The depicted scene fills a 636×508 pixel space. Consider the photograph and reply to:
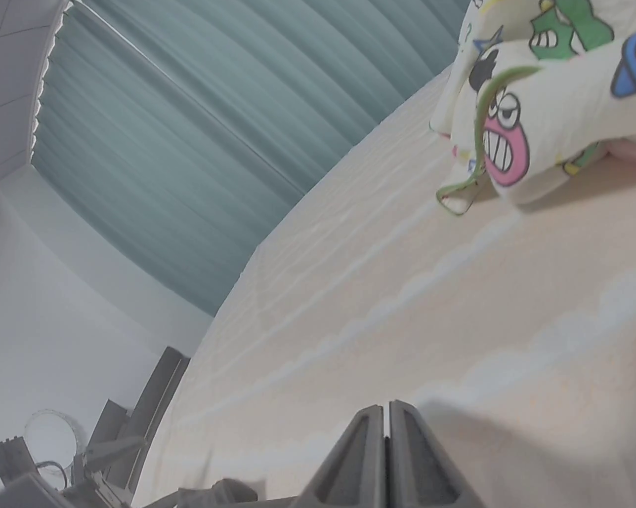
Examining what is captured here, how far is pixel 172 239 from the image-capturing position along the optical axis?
6.617ft

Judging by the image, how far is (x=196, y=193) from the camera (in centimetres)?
174.5

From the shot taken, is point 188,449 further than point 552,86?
Yes

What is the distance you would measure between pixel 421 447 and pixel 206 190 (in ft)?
6.25

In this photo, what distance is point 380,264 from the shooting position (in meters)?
0.21

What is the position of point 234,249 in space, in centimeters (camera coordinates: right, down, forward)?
(-63.6, -4.1, 197.0)

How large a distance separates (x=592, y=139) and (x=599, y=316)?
65 mm

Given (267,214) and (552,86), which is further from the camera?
(267,214)

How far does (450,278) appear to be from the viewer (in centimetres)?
12.9

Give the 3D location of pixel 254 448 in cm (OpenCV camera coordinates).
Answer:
(-6.1, 15.9, 18.3)

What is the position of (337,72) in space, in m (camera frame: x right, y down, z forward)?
(0.059, -0.926, 1.175)

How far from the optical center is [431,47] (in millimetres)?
995

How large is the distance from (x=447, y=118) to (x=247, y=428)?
0.998ft

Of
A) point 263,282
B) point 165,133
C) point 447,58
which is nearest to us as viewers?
point 263,282

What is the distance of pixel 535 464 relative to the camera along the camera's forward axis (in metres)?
0.04

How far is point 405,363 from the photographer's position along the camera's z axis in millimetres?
118

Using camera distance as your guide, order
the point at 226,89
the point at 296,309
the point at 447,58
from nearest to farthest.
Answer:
the point at 296,309, the point at 447,58, the point at 226,89

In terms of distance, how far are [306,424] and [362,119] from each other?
142.6 cm

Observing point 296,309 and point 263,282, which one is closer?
point 296,309

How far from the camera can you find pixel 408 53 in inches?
41.06

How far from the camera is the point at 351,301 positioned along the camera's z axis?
206 mm

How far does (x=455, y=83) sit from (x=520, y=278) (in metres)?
0.13

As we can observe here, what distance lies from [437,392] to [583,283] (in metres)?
0.08
